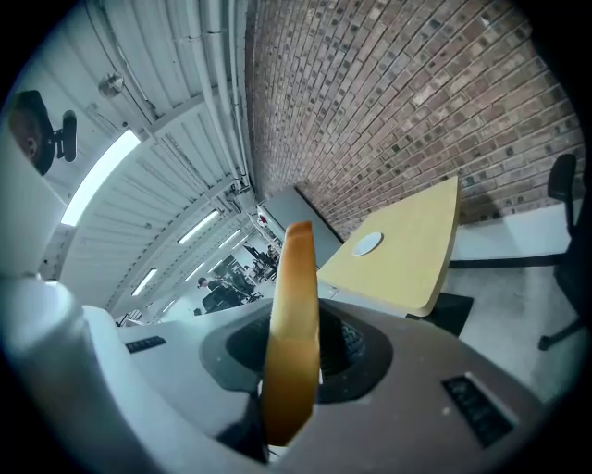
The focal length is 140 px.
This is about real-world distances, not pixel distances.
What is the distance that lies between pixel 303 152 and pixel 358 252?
120.4cm

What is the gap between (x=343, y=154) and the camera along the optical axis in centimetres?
100.1

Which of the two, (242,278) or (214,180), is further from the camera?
(242,278)

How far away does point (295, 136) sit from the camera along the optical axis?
4.100 ft

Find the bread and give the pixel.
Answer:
(291, 316)

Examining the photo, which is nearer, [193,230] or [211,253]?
[193,230]

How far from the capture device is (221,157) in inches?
94.57

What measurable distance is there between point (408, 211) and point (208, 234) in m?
5.565

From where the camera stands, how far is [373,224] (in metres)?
0.758

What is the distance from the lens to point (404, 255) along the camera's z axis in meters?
0.359

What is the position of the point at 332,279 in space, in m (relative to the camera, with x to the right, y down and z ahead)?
(0.155, 0.203, 0.594)

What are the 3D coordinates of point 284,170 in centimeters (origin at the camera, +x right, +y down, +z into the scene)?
(-19.3, -91.2, 193.4)

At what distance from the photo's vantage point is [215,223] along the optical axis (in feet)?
15.130

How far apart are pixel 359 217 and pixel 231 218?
473.9cm

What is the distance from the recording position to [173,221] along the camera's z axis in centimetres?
265.5

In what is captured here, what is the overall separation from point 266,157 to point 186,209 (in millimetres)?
2351

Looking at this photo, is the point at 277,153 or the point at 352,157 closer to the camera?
the point at 352,157

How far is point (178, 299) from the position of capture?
428.5cm
